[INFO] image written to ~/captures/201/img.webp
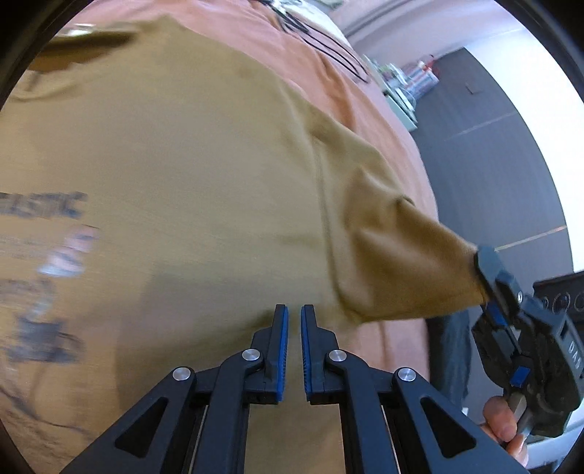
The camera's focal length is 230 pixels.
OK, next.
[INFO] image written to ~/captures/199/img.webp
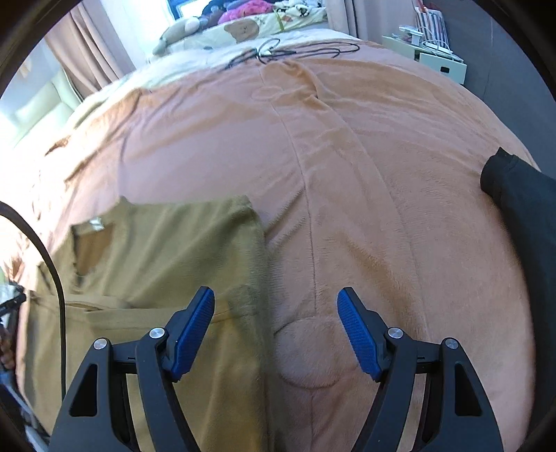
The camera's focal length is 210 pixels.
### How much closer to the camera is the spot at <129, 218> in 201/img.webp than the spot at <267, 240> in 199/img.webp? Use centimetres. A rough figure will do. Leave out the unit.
9

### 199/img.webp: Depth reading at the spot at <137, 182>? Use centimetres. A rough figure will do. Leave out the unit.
27

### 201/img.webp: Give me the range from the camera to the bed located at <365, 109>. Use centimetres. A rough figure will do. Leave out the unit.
26

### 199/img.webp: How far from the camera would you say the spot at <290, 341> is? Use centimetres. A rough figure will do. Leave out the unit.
14

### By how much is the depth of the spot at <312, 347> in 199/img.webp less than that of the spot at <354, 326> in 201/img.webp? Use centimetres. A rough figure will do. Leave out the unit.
3

